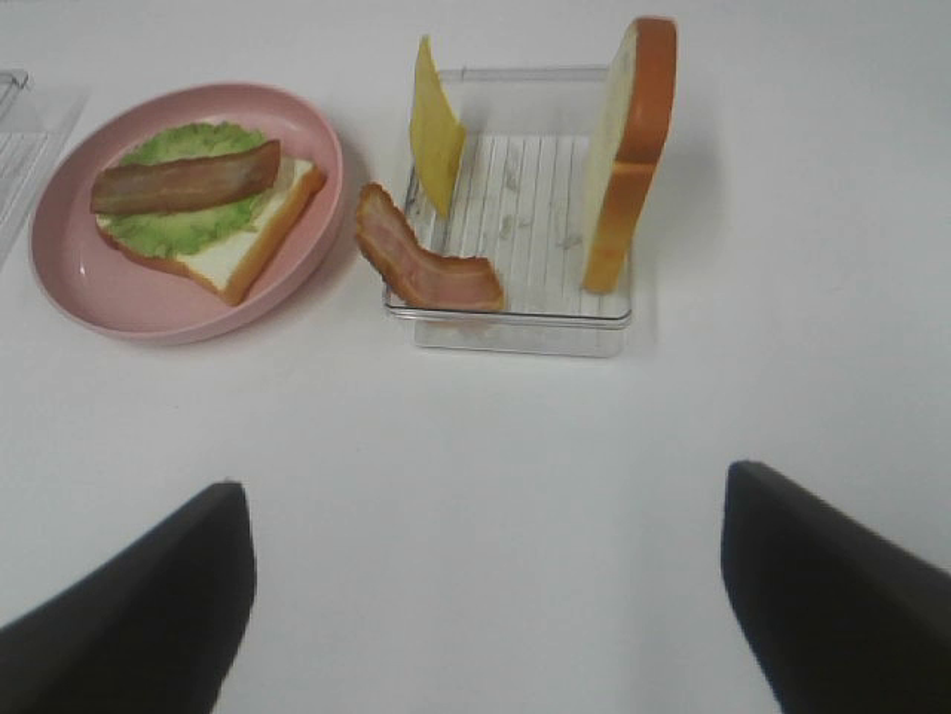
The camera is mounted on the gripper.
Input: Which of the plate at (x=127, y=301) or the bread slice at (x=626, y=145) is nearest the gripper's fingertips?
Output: the bread slice
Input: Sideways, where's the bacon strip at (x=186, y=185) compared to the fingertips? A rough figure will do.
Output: 0.18 m left
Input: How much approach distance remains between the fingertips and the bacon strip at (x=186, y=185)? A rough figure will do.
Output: 0.38 m
